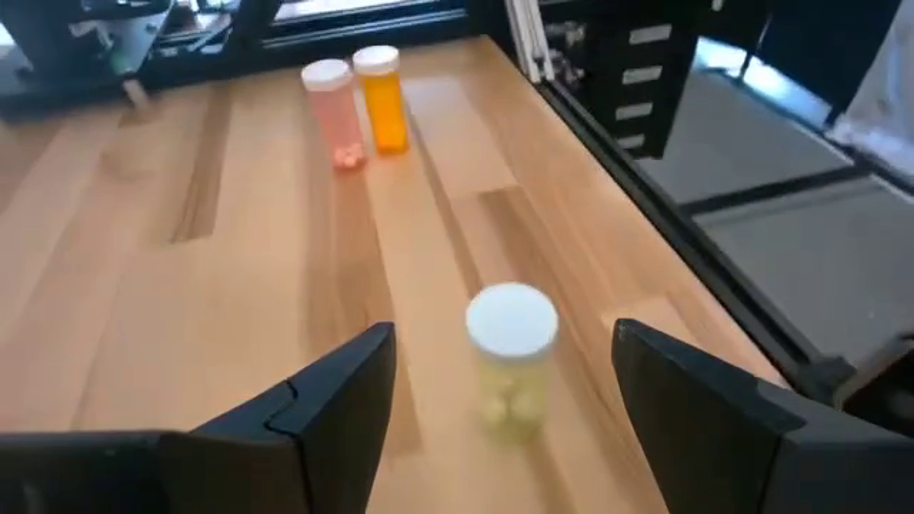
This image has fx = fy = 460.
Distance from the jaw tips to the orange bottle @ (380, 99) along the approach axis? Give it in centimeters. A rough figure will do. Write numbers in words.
Twenty centimetres
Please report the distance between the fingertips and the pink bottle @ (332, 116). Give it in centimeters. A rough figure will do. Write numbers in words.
Twenty-one centimetres
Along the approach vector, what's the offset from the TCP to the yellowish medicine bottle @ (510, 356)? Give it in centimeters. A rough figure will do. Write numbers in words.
One centimetre
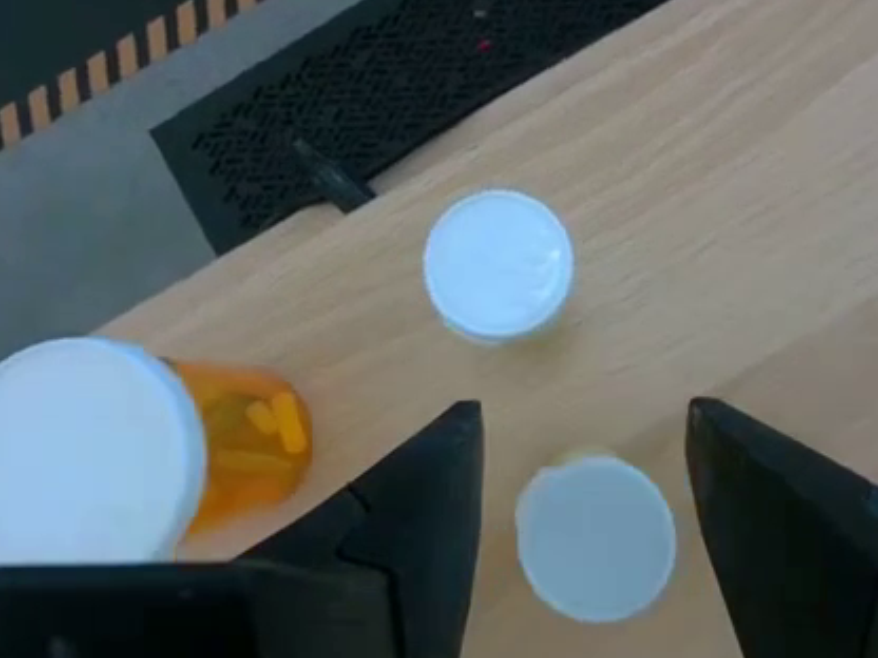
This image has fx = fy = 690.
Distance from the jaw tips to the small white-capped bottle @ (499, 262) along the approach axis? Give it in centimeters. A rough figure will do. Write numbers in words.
Two centimetres
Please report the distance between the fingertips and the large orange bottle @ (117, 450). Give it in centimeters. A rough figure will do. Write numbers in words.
Eight centimetres
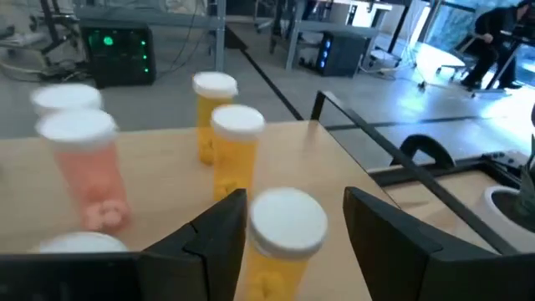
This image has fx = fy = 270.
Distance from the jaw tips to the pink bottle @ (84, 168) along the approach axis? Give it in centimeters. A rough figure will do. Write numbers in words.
One centimetre
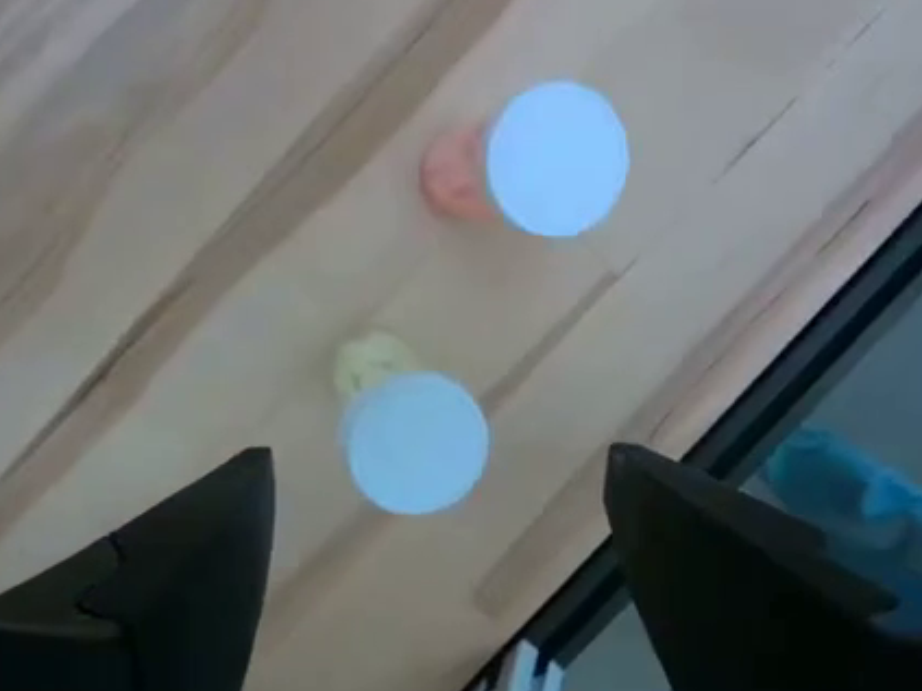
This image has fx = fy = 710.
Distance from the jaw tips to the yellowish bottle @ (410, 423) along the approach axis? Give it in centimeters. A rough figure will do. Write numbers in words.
Four centimetres
